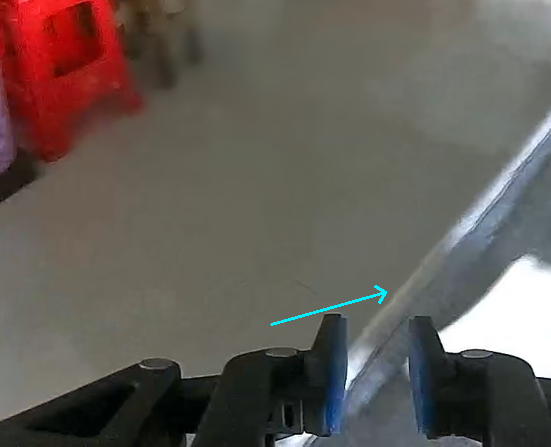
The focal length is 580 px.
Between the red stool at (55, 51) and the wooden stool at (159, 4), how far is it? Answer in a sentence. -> I get 0.36 m.
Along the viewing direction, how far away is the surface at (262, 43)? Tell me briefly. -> Looks like 2.11 m.
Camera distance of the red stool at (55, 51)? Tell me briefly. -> About 1.45 m from the camera.
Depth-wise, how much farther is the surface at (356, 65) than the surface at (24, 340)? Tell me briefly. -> About 0.84 m.
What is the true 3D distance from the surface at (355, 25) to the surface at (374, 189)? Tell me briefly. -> Close to 1.12 m.
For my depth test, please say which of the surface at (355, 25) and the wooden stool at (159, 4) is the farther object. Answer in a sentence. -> The surface at (355, 25) is further.
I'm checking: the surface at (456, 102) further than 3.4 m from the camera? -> No.
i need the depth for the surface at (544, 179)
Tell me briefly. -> Estimated at 0.26 m.
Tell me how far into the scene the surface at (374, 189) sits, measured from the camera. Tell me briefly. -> Looks like 1.39 m.
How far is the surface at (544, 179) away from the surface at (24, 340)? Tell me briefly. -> Around 1.09 m.
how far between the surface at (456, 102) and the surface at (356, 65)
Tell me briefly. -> Close to 0.41 m.
